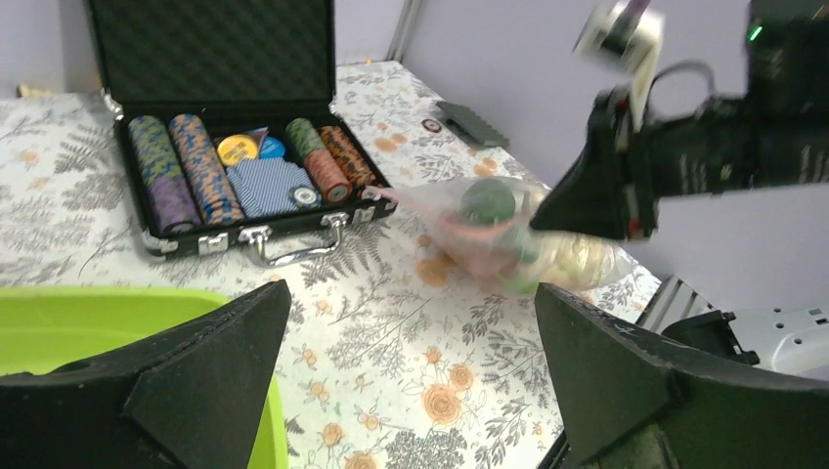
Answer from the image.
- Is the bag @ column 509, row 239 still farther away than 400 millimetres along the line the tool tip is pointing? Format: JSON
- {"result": false}
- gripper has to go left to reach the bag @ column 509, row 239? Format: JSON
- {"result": false}
